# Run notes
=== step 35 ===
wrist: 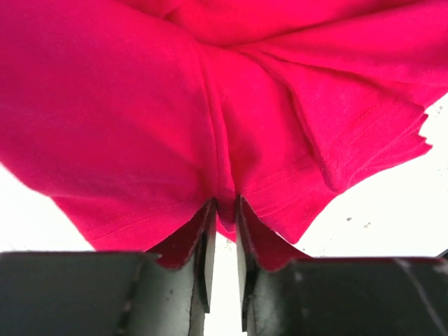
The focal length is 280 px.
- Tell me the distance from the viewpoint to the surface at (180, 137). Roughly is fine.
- 13 centimeters
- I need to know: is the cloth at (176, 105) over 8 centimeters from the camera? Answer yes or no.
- Yes
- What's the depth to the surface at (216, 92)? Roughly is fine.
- 11 centimeters
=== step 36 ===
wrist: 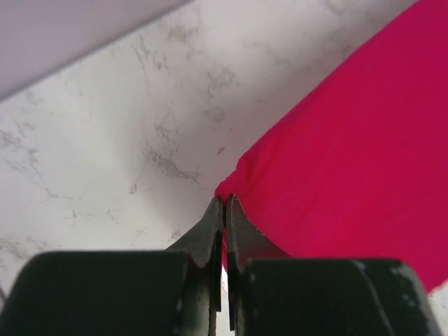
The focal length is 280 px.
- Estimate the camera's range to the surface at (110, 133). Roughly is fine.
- 31 centimeters
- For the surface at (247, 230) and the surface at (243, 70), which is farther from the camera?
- The surface at (243, 70)
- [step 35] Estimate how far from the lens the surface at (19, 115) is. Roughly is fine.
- 11 centimeters
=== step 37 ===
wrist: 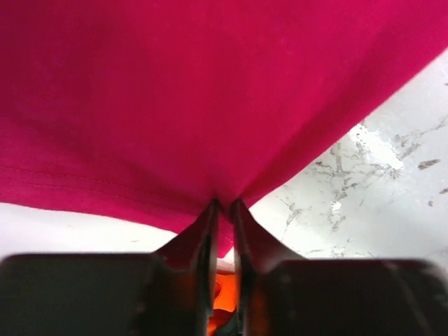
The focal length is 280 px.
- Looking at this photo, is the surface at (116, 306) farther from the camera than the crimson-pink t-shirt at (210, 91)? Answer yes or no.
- No
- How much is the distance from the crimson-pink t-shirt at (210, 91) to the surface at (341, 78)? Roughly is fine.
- 5 centimeters
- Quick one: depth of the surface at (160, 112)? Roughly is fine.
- 11 centimeters
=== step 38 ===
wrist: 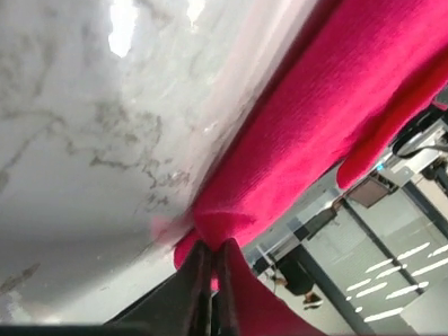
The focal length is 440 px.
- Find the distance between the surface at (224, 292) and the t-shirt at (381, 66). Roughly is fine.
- 6 centimeters
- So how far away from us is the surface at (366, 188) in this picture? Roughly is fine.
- 385 centimeters
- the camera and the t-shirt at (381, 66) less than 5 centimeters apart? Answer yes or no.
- No
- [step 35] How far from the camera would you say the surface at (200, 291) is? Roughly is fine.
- 7 centimeters
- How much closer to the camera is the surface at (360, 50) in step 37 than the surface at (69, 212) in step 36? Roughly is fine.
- 21 centimeters
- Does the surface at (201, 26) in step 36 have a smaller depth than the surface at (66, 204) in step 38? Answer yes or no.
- No
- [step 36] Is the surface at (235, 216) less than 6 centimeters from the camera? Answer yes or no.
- No
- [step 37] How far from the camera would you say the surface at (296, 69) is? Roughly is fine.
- 10 centimeters
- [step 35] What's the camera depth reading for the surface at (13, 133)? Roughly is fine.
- 11 centimeters
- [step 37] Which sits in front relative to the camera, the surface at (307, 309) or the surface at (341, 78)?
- The surface at (307, 309)
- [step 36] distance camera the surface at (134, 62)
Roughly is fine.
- 32 centimeters
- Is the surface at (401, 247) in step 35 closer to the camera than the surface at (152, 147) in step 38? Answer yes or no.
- No
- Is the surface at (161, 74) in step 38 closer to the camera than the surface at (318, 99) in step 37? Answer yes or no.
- Yes
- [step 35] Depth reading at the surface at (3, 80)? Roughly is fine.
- 10 centimeters
